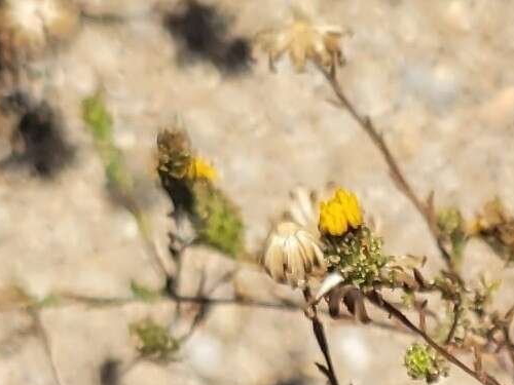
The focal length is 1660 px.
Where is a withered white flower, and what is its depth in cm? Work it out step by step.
Position in the image: (303, 42)
Edges: (255, 39), (340, 45)
Apparent size = √((340 - 255)² + (45 - 39)²) = 85 px
True size ≈ 1.1 cm
Depth = focal length · true size / apparent size = 1660 · 1.1 / 85 = 21.5 cm
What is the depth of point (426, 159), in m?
0.216
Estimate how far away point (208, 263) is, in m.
0.212
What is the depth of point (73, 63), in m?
0.217
